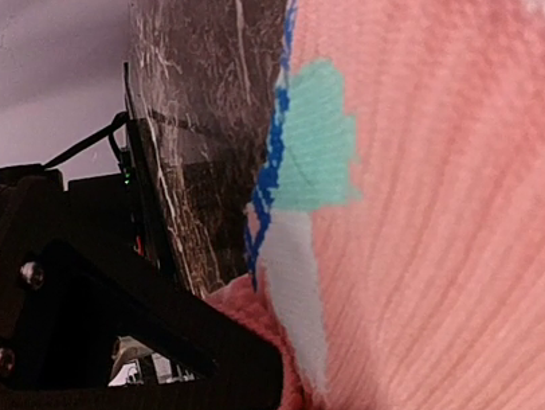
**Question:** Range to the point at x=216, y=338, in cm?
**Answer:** Depth: 10.3 cm.

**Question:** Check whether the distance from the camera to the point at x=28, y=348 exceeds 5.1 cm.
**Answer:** yes

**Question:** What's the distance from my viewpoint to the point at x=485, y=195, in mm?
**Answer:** Roughly 42 mm from the viewpoint.

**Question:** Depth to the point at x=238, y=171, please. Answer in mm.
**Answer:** It's about 136 mm away.

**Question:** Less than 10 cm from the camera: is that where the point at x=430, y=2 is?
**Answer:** yes

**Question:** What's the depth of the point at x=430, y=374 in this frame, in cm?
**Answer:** Depth: 5.3 cm.

